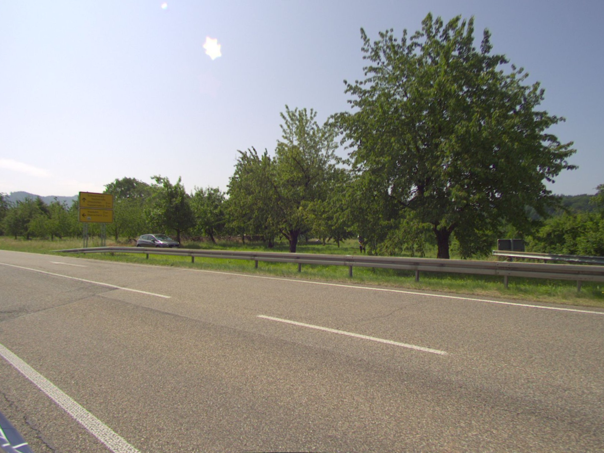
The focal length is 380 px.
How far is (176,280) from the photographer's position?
11.8 meters

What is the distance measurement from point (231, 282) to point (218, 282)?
0.43 meters

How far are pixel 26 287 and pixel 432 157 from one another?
1378 cm

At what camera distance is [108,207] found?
27614mm

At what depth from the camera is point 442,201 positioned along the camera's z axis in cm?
1372

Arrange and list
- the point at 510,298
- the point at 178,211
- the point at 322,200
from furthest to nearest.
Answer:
the point at 178,211 → the point at 322,200 → the point at 510,298

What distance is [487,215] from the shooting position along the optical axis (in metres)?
13.6

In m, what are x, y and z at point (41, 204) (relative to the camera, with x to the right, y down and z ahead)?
(-49.66, -4.16, 70.00)

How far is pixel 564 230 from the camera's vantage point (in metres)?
43.5

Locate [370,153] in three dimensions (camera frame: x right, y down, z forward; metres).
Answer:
(2.89, -3.03, 16.09)

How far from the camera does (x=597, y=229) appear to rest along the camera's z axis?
133 ft

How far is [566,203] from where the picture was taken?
14.6m

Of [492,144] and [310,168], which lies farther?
[310,168]

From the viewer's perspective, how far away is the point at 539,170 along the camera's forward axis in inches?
437

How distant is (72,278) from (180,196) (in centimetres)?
2052

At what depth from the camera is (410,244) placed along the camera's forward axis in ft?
42.4

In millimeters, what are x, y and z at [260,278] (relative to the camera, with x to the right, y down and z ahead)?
(-1307, 1582, 11661)

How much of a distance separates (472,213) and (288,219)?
848 centimetres

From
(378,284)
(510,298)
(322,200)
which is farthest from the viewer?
(322,200)

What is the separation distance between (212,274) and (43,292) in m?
5.22

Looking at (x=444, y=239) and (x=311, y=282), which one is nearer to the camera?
(x=311, y=282)

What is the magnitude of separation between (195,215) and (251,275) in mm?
28183

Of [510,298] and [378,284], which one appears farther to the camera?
[378,284]
